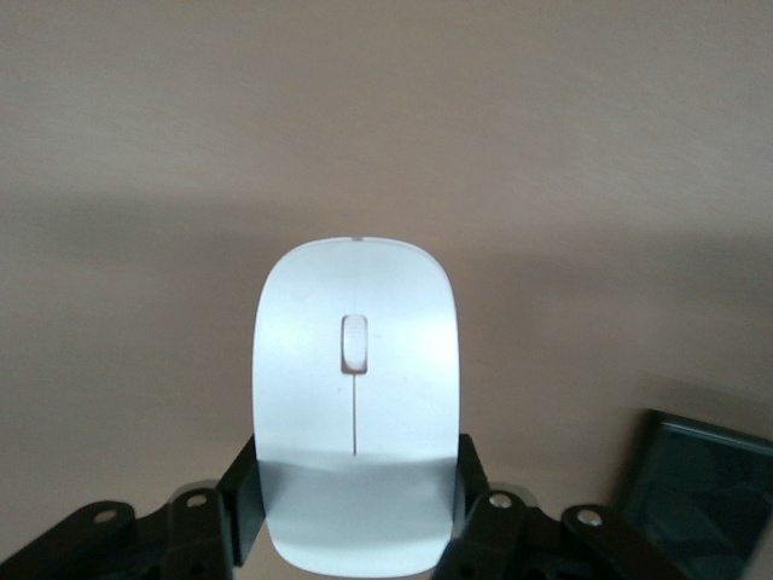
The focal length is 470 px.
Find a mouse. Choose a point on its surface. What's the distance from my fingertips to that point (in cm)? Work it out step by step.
Where the fingertips would meet: pixel (360, 472), depth ≈ 16.4 cm
Mouse: pixel (355, 349), depth ≈ 13.0 cm
Ahead = object depth - fingertip depth = 13.0 - 16.4 = -3.4 cm
Right of the fingertips ≈ 0.1 cm
Down from the fingertips ≈ -4.7 cm
Distance = √(ahead² + right² + down²) = √((-3.4)² + 0.1² + (-4.7)²) = 5.8 cm
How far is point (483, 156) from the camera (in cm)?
21.9
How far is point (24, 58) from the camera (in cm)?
21.6
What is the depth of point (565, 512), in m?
0.11
